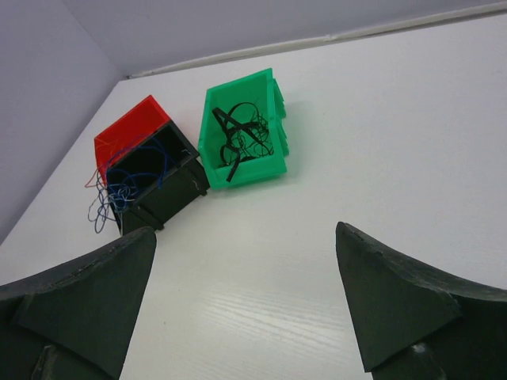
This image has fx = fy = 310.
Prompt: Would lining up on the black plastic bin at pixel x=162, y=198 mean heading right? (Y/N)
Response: N

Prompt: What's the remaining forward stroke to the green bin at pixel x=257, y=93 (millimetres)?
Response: 392 millimetres

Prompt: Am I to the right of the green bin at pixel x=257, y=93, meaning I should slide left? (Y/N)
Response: N

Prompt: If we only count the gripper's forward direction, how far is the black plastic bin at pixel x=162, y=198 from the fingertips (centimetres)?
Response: 22.1 centimetres

